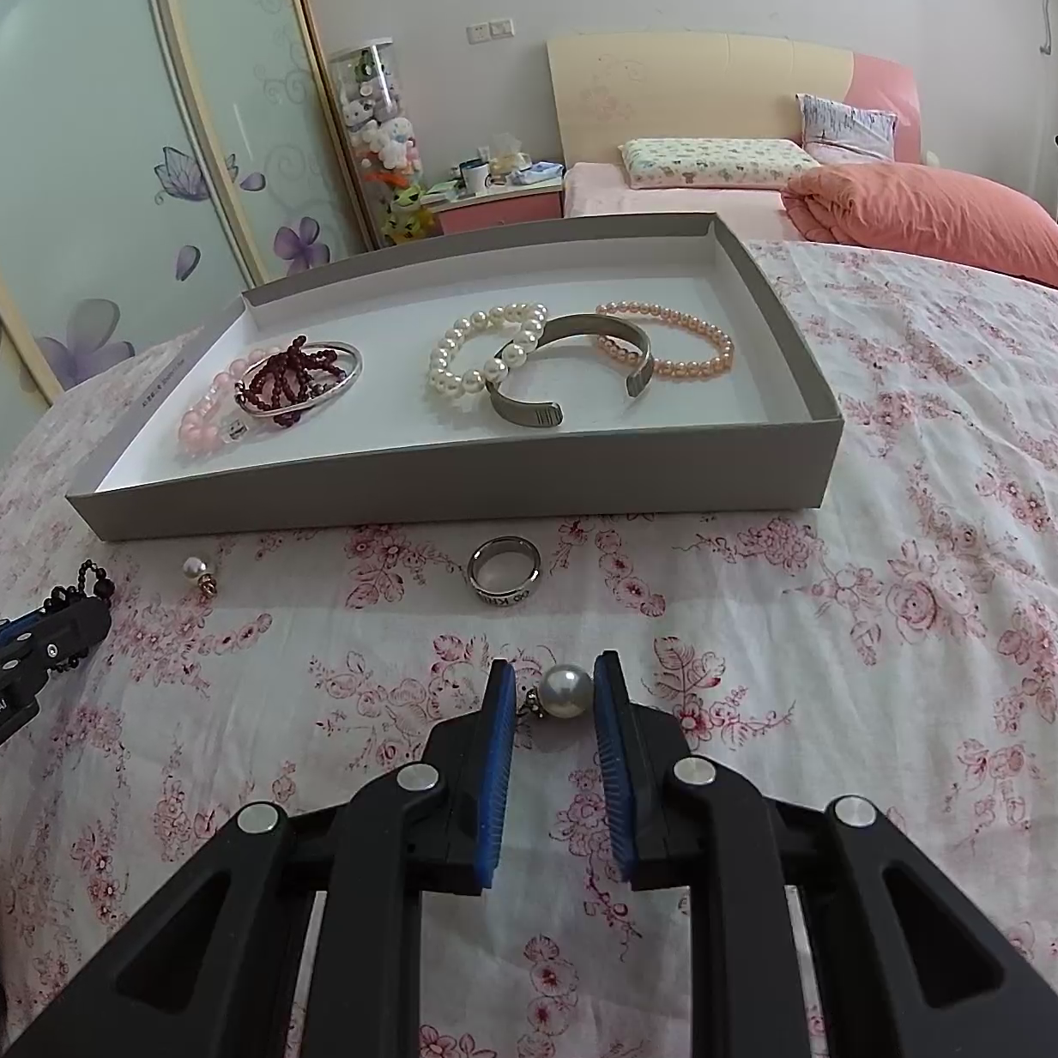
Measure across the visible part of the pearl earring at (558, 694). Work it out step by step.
True size ≈ 1.3 cm
Endpoints: (558, 664), (558, 718)
Apparent size = 718 − 664 = 54 px
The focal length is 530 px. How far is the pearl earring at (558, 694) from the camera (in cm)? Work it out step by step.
Depth = focal length × true size / apparent size = 530 × 1.3 / 54 = 12.8 cm
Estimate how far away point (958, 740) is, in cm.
9.9
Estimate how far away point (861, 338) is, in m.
0.213
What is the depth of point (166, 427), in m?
0.246
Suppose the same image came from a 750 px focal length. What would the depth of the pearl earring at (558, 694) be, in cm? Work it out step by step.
Depth = focal length × true size / apparent size = 750 × 1.3 / 54 = 18.1 cm
